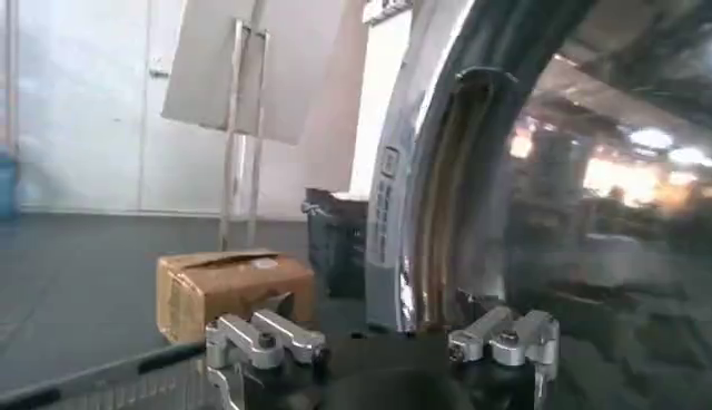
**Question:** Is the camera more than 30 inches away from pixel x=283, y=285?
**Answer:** Yes.

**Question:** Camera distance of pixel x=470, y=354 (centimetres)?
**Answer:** About 13 centimetres.

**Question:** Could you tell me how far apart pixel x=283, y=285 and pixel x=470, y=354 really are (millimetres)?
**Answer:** About 1047 millimetres.

